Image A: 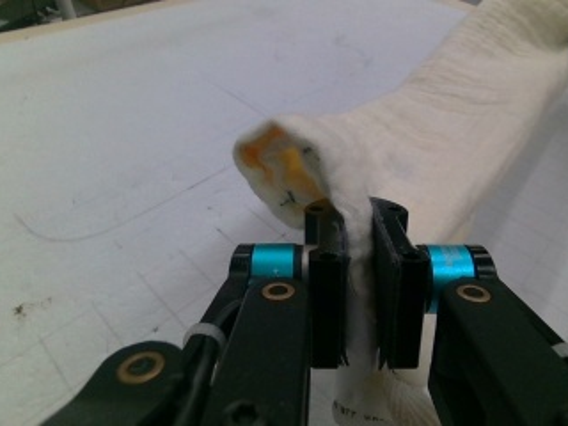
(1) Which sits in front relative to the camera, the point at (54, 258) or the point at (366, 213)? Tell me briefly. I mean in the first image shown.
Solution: The point at (366, 213) sits closer.
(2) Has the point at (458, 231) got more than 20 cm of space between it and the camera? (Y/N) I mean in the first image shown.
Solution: N
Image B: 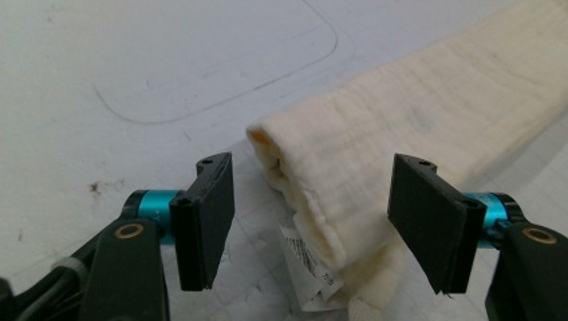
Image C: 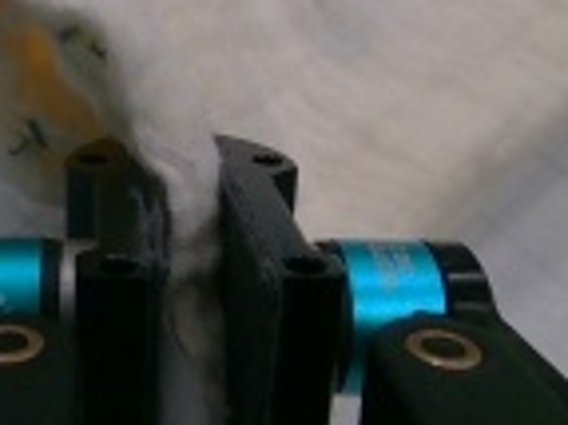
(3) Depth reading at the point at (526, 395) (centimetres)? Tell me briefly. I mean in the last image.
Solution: Roughly 7.2 cm from the viewpoint.
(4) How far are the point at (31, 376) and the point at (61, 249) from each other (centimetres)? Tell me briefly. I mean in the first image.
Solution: Around 5.7 cm.
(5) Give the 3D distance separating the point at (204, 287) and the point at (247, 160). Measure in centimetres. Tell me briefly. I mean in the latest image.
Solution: I get 1.8 cm.
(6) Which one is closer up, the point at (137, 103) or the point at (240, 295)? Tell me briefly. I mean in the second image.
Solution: The point at (240, 295) is the nearer one.
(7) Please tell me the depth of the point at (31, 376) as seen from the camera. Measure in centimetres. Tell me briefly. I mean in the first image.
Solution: The depth is 13.9 cm.
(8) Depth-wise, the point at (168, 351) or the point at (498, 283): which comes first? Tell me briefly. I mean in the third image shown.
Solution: The point at (168, 351) is nearer.
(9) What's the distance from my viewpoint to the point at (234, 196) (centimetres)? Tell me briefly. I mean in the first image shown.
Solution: 20.4 cm from the camera.
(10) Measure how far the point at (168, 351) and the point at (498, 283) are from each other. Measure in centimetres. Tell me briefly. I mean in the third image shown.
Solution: Around 7.1 cm, point to point.
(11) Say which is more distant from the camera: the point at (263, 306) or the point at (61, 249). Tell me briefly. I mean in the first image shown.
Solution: The more distant is the point at (61, 249).
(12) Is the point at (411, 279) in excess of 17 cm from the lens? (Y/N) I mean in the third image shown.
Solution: N
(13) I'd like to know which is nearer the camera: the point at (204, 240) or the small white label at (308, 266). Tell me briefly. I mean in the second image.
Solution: The closer one is the point at (204, 240).
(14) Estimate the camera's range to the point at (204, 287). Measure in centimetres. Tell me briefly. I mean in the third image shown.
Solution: Close to 9.7 cm.
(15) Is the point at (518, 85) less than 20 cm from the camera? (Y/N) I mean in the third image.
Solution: Y
